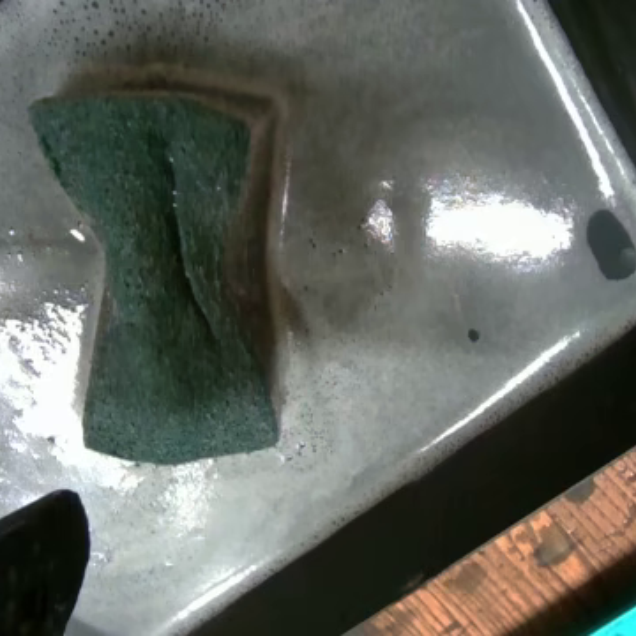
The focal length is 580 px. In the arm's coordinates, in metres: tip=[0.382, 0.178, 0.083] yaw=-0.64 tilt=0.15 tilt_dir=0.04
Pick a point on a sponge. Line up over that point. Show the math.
Sponge: at (145, 151)
Where the gripper would land: (330, 335)
Offset right in the image ≈ -0.040 m
Offset up in the image ≈ 0.055 m
Image right, in the arm's axes = (cos(yaw), sin(yaw)) = (cos(-0.64), sin(-0.64)) = (0.802, -0.597)
Image up, in the arm's axes = (-sin(yaw), cos(yaw)) = (0.597, 0.802)
Move = offset right × image right + offset up × image up = -0.040 × (0.802, -0.597) + 0.055 × (0.597, 0.802) = (0.001, 0.068) m
Target = tip + move = (0.382, 0.178) + (0.001, 0.068) = (0.383, 0.246) m
Distance to move = √(0.001² + 0.068²) = 0.068 m
Lined up already (within 0.02 m)? 0.068 ≥ 0.02, so no
